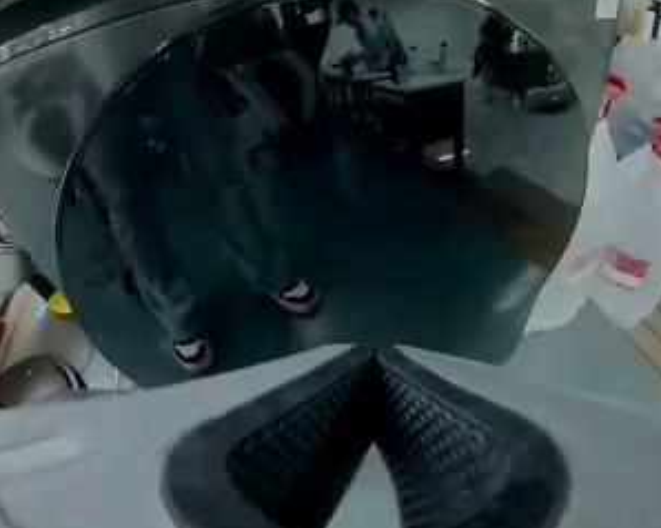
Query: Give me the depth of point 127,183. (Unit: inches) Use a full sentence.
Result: The camera sees point 127,183 at a depth of 8.4 inches.
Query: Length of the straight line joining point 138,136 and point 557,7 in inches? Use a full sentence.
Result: In the real scene, point 138,136 and point 557,7 are separated by 12.9 inches, point to point.
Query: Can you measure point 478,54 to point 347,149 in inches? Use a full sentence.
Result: In the real scene, point 478,54 and point 347,149 are separated by 4.8 inches, point to point.
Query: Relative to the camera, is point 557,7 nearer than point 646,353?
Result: yes
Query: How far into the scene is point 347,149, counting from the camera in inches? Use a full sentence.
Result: Point 347,149 lies at roughly 9.1 inches from the camera.
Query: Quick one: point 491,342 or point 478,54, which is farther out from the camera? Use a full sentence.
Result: Between point 478,54 and point 491,342, the object deeper in the scene is point 491,342.
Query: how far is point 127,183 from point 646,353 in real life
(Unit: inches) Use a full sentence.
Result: Between point 646,353 and point 127,183, the distance is 42.9 inches.
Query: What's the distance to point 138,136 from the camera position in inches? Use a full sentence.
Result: The camera's distance to point 138,136 comes out to 7.6 inches.
